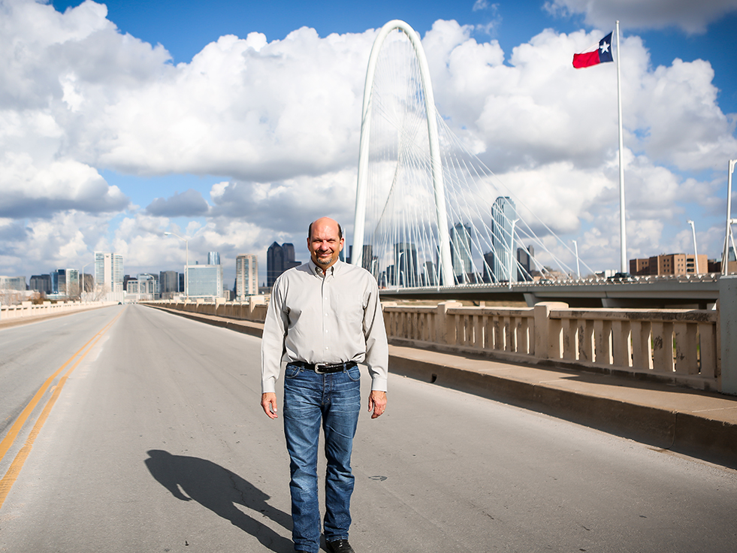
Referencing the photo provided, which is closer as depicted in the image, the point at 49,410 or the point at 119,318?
the point at 49,410

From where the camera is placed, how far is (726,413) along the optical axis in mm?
5679

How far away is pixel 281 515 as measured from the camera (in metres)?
4.08

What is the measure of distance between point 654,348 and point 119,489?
6.59 m

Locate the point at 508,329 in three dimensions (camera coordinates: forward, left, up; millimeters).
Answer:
(11109, -2575, -985)

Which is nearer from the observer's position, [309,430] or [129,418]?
[309,430]

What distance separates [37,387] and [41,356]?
6447mm

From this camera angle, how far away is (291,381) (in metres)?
3.43

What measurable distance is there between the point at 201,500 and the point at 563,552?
2.51m

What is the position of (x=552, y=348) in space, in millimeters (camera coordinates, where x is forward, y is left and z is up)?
(9789, -2981, -1171)

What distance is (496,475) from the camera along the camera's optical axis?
16.2 feet

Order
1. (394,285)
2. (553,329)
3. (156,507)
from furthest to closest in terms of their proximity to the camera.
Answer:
(394,285)
(553,329)
(156,507)

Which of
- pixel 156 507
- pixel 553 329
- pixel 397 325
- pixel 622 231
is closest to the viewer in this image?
pixel 156 507

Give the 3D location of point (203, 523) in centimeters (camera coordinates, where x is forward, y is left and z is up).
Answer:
(390, 110, -165)

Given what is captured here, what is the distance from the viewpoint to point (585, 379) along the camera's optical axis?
8269mm

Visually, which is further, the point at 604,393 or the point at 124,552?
the point at 604,393

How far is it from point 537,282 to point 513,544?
175ft

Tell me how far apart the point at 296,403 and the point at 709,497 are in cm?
318

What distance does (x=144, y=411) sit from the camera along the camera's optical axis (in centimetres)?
784

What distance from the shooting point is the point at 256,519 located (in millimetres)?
3979

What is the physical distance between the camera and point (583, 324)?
30.1 ft

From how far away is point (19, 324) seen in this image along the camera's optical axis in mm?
38525

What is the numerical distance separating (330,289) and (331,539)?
1.48m
